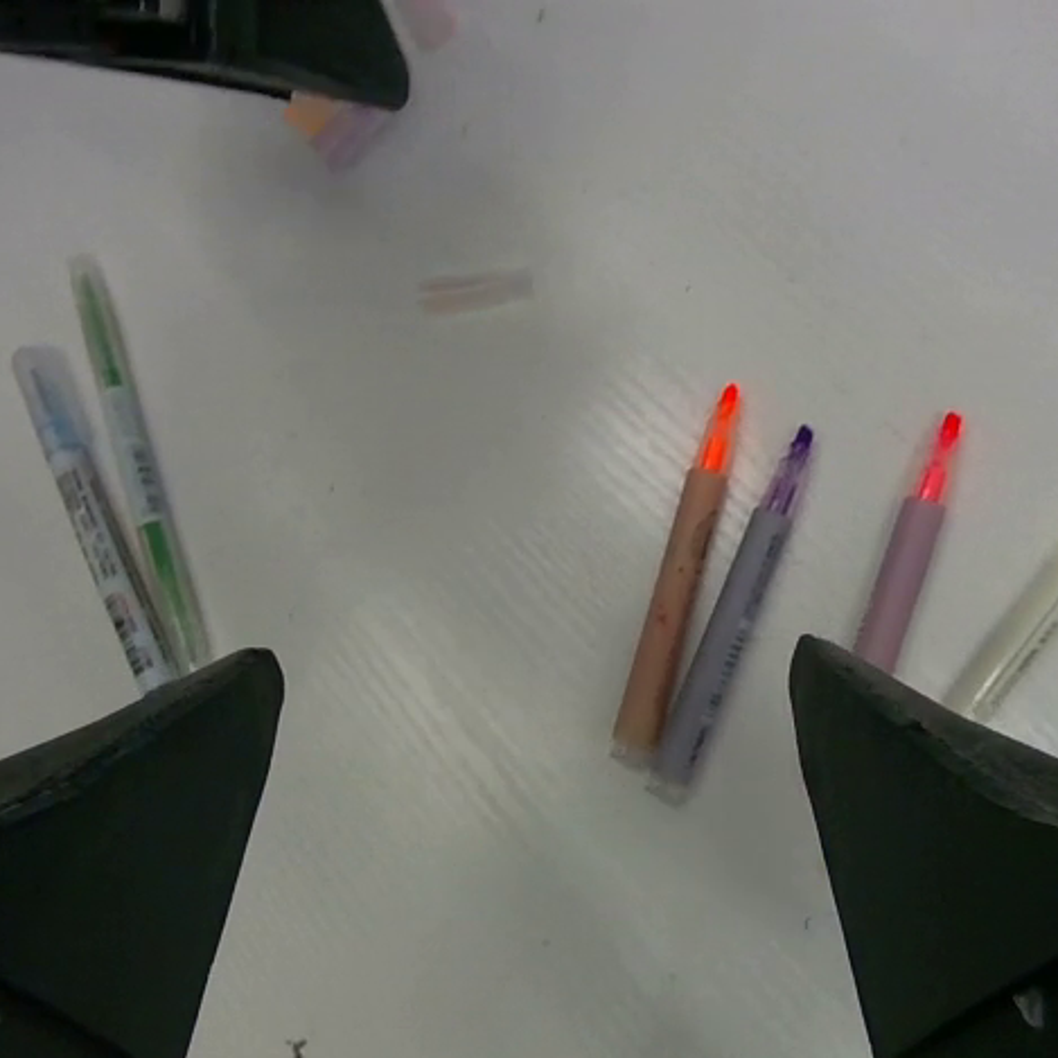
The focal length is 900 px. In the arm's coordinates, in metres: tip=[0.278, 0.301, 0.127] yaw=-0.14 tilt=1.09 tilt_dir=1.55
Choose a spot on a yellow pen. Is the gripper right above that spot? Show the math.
Yellow pen: pixel (1038, 614)
Where the gripper would land: (622, 689)
Error right in the image ≈ 0.104 m
Error up in the image ≈ 0.016 m
Image right, in the arm's axes = (cos(yaw), sin(yaw)) = (cos(-0.14), sin(-0.14)) = (0.990, -0.140)
Image up, in the arm's axes = (-sin(yaw), cos(yaw)) = (0.140, 0.990)
Move = error right * image right + error up * image up = 0.104 * (0.990, -0.140) + 0.016 * (0.140, 0.990) = (0.105, 0.001) m
New position = tip + move = (0.278, 0.301) + (0.105, 0.001) = (0.383, 0.302) m
Length of the move = sqrt(0.105^2 + 0.001^2) = 0.105 m
Lined up (within 0.02 m)? 0.105 >= 0.02, so no
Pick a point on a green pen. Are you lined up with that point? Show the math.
Green pen: pixel (150, 508)
Where the gripper would land: (622, 689)
Error right in the image ≈ -0.151 m
Error up in the image ≈ 0.060 m
Image right, in the arm's axes = (cos(yaw), sin(yaw)) = (cos(-0.14), sin(-0.14)) = (0.990, -0.140)
Image up, in the arm's axes = (-sin(yaw), cos(yaw)) = (0.140, 0.990)
Move = error right * image right + error up * image up = -0.151 * (0.990, -0.140) + 0.060 * (0.140, 0.990) = (-0.141, 0.081) m
New position = tip + move = (0.278, 0.301) + (-0.141, 0.081) = (0.137, 0.382) m
Length of the move = sqrt((-0.141)^2 + 0.081^2) = 0.163 m
Lined up (within 0.02 m)? 0.163 >= 0.02, so no
